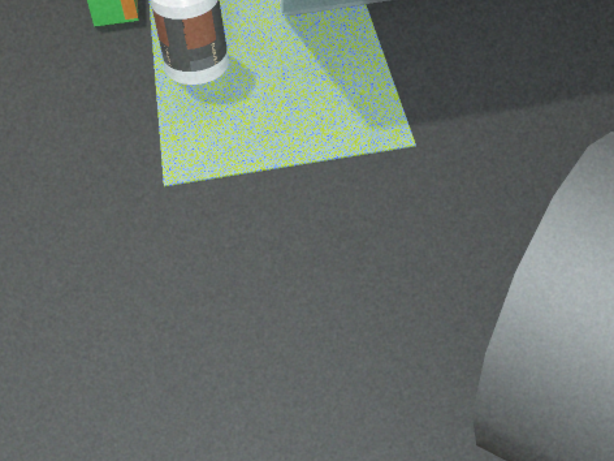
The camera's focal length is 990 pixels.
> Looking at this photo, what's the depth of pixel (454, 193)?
80.7 cm
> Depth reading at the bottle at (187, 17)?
87.3 cm
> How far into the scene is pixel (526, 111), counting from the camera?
87.0 cm
